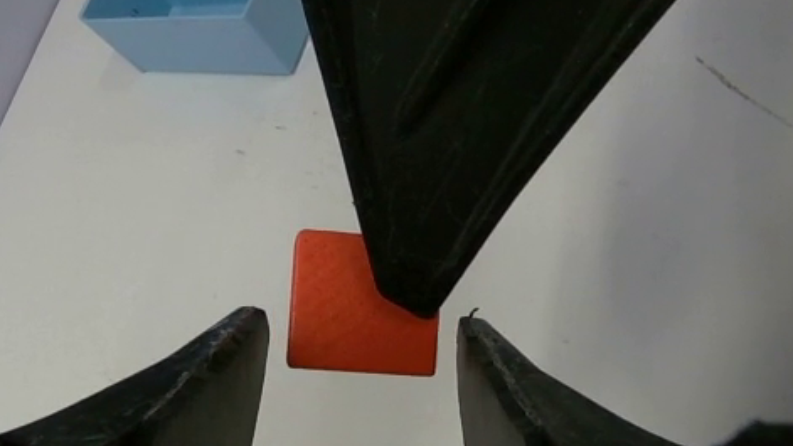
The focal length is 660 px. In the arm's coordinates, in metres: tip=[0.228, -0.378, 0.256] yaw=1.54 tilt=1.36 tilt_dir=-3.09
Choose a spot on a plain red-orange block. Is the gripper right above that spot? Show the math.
Plain red-orange block: at (347, 327)
Where the gripper would land: (357, 330)
Error right in the picture: about 0.004 m
Error up in the picture: about -0.005 m
Picture right, in the arm's axes = (cos(yaw), sin(yaw)) = (cos(1.54), sin(1.54)) = (0.031, 1.000)
Picture up, in the arm's axes = (-sin(yaw), cos(yaw)) = (-1.000, 0.031)
Move = error right * picture right + error up * picture up = 0.004 * (0.031, 1.000) + (-0.005) * (-1.000, 0.031) = (0.005, 0.004) m
Target = tip + move = (0.228, -0.378) + (0.005, 0.004) = (0.233, -0.374) m
Length of the move = sqrt(0.005^2 + 0.004^2) = 0.006 m
Lined up (within 0.02 m)? 0.006 < 0.02, so yes
